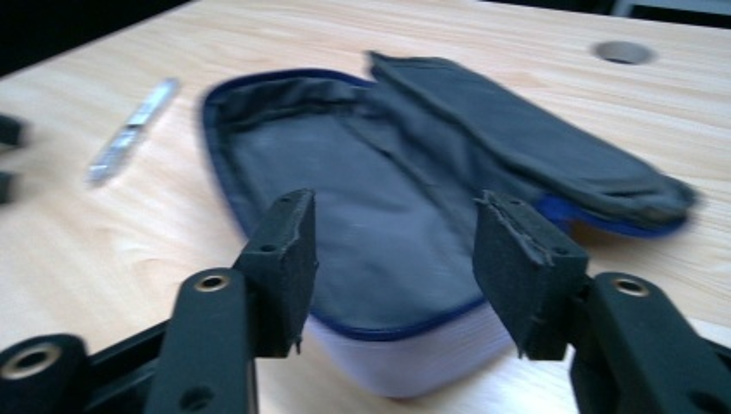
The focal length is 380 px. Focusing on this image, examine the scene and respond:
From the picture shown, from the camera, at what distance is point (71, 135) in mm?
312

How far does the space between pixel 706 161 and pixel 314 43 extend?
0.349 meters

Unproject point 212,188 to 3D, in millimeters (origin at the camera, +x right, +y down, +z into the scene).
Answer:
(-101, -13, 250)

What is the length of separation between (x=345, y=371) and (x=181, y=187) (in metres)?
0.171

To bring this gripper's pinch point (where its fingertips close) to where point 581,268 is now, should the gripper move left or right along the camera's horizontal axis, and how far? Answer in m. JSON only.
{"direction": "right", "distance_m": 0.032}

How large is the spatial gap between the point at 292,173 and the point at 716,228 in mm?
237

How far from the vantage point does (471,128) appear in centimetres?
21.2

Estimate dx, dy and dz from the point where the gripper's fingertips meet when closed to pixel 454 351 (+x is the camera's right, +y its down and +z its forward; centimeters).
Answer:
(2.4, 4.4, 2.4)

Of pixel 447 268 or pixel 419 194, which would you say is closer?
pixel 447 268

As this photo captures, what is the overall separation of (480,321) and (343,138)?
16.8cm

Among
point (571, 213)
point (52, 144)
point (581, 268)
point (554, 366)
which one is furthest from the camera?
point (52, 144)

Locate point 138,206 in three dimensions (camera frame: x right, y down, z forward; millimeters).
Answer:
(-148, -1, 244)

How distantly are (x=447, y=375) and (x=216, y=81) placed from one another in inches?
13.09

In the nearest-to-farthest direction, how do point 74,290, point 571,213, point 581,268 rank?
point 581,268 → point 571,213 → point 74,290

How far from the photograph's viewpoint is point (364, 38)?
40.2 cm

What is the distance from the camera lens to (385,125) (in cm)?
25.8

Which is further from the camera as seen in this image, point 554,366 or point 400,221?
point 400,221

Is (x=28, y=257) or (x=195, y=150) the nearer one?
(x=28, y=257)

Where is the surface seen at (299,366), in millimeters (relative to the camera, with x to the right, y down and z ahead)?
(-28, 69, 163)

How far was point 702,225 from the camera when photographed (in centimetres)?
19.6

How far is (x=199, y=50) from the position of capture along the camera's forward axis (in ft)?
1.356

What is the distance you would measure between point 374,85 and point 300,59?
14.5cm

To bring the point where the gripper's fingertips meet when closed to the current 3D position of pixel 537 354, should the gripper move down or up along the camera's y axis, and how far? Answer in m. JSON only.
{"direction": "down", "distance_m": 0.022}

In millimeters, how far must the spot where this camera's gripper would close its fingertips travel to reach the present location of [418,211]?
102

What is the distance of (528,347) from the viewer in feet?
0.251

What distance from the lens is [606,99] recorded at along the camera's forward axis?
0.286m

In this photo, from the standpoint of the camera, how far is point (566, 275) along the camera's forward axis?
0.233 feet
